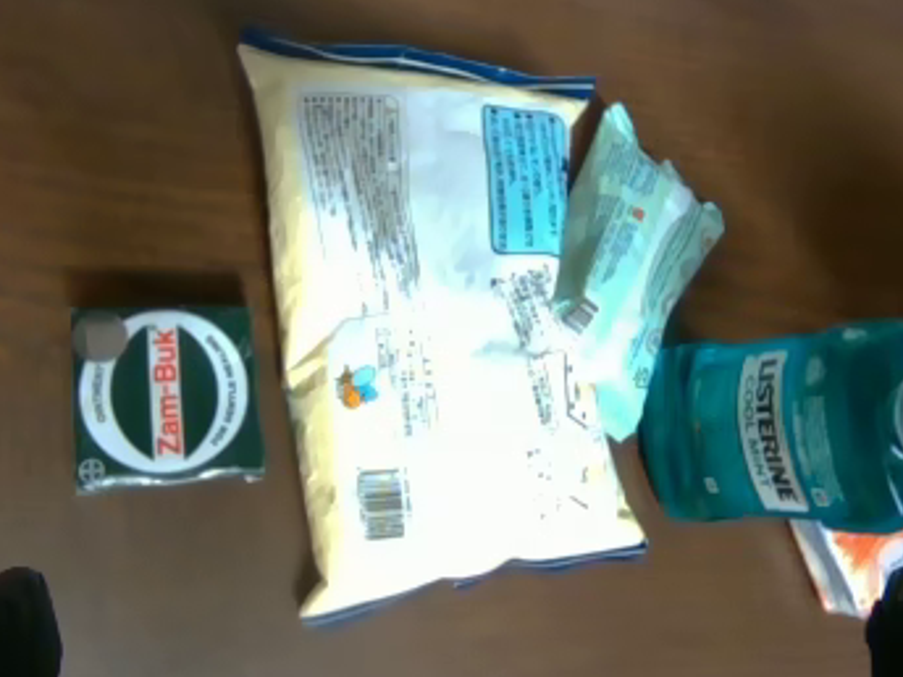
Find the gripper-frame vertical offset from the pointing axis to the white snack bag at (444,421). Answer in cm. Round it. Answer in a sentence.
The up/down offset of the white snack bag at (444,421) from the tool axis, in the tool frame, is 10 cm down.
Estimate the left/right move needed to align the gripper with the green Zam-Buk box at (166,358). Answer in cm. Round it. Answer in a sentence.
To line the gripper up with the green Zam-Buk box at (166,358), it needs to move 10 cm left.
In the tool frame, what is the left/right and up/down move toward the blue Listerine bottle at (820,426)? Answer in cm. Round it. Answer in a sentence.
In the end effector's frame, pointing the fingers straight at the blue Listerine bottle at (820,426) calls for a shift of 12 cm right and 9 cm down.
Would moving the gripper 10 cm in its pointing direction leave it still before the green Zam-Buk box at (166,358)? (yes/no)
Yes.
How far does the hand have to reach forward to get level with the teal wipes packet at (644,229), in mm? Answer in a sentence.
The axial distance from the jaws to the teal wipes packet at (644,229) is 270 mm.
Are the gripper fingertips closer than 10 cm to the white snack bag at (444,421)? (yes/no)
No.
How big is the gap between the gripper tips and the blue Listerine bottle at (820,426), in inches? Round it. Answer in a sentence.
From the end effector fingertips to the blue Listerine bottle at (820,426) it is 9 in.
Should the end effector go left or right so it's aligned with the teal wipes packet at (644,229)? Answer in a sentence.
Relative to the gripper, the teal wipes packet at (644,229) is on the right.
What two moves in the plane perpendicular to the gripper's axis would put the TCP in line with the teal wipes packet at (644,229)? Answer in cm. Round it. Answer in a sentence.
The alignment correction needed for the teal wipes packet at (644,229) in gripper coordinates is 8 cm right and 5 cm down.
